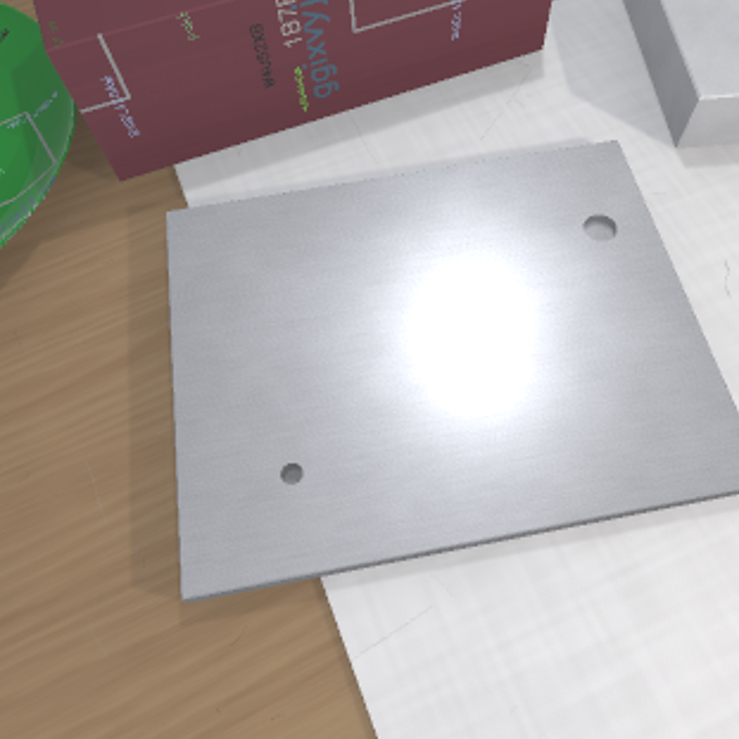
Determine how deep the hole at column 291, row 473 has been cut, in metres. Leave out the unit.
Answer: 0.007
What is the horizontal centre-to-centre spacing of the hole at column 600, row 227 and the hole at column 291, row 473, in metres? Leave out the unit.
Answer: 0.156
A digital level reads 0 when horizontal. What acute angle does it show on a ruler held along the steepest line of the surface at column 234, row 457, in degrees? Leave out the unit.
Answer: 0
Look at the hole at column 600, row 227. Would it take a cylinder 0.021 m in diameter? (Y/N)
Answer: N
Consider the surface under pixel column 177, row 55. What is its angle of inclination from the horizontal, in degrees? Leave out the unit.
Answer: 90
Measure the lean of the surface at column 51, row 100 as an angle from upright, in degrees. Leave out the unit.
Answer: 64
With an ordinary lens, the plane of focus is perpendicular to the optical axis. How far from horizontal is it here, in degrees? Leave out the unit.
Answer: 26
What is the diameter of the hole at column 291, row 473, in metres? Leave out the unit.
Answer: 0.008
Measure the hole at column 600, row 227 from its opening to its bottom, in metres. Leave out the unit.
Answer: 0.004
